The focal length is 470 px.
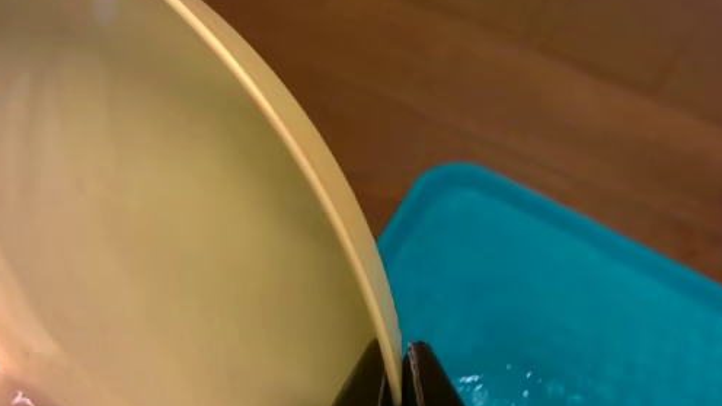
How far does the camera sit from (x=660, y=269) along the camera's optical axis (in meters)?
0.36

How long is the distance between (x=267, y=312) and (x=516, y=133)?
37.0 cm

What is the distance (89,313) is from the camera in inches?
5.49

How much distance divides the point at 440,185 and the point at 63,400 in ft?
0.96

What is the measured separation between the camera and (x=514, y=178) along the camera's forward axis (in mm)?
403

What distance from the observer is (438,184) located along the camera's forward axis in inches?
15.18

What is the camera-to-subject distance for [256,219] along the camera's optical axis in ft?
0.37

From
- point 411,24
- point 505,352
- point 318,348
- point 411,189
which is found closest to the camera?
point 318,348

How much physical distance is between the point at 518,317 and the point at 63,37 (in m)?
0.31

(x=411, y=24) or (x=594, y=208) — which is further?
(x=411, y=24)

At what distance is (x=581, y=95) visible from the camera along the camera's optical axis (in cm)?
47.5

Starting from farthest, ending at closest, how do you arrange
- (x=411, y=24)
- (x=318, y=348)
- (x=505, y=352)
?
(x=411, y=24) → (x=505, y=352) → (x=318, y=348)

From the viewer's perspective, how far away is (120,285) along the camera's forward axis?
5.23 inches

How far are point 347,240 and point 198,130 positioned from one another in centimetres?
4.5

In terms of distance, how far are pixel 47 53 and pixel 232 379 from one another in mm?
93

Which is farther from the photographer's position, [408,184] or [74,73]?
[408,184]

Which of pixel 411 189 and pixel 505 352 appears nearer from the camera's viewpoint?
pixel 505 352

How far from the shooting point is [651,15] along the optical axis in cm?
44.0

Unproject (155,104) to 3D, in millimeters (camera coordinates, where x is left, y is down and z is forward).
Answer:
(47, -23, 112)

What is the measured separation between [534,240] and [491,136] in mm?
112

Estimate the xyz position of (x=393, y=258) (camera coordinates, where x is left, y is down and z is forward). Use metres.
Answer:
(-0.025, 0.041, 0.347)

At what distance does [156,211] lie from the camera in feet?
0.40

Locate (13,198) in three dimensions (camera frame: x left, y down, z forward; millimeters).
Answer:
(97, -1, 140)
